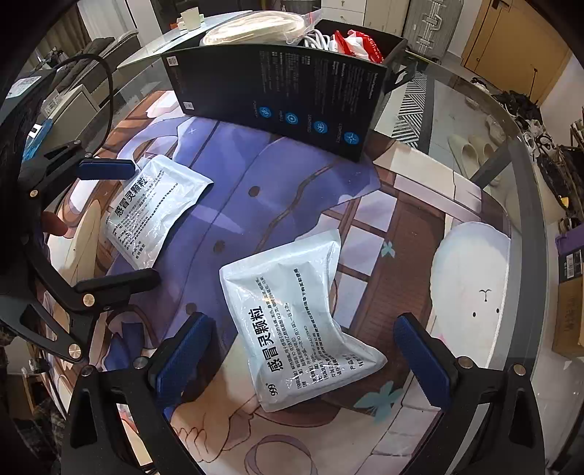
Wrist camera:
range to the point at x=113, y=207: 13.9 centimetres
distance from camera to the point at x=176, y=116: 16.9 centimetres
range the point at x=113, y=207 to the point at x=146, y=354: 12.6 centimetres
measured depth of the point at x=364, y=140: 12.5 centimetres
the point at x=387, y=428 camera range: 9.4 centimetres
